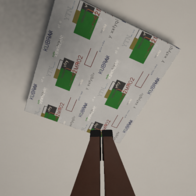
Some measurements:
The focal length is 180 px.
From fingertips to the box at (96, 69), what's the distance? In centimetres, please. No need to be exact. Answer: 13
